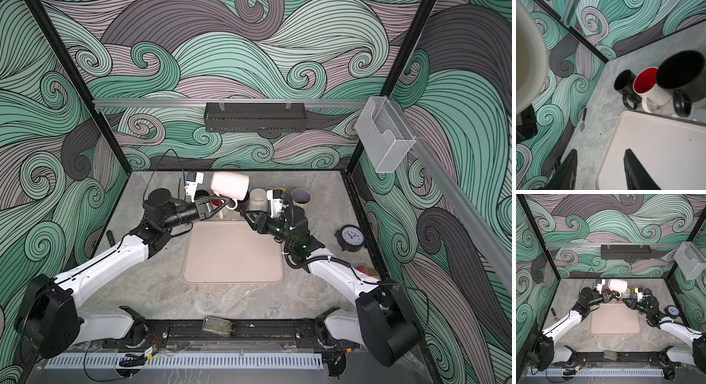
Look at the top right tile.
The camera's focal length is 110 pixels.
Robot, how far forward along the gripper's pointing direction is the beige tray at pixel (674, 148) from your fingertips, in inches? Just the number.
4.0
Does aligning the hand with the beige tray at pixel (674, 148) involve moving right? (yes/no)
yes
